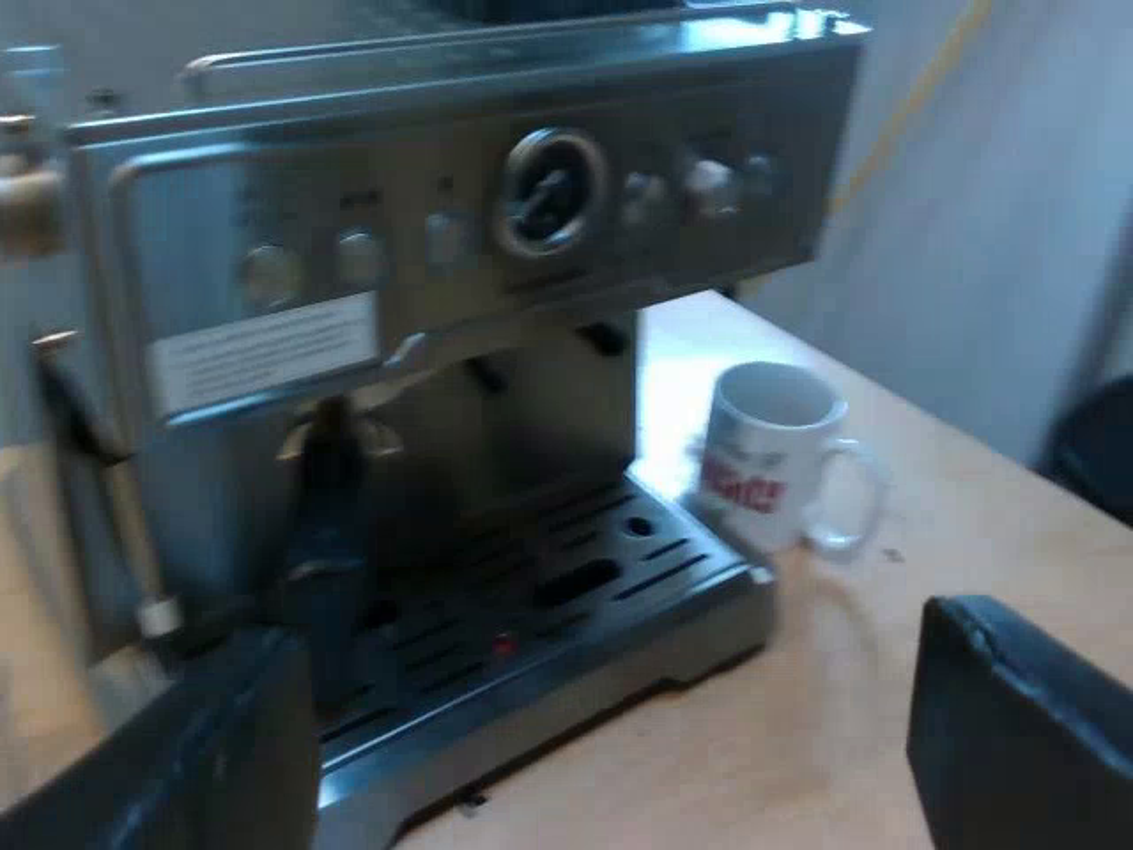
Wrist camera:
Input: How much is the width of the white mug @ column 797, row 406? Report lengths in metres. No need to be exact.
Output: 0.12 metres
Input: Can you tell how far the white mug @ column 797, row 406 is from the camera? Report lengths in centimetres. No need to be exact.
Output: 67 centimetres
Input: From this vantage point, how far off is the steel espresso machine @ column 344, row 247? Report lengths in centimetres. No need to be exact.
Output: 33 centimetres
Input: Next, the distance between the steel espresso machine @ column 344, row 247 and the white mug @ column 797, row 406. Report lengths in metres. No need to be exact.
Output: 0.40 metres
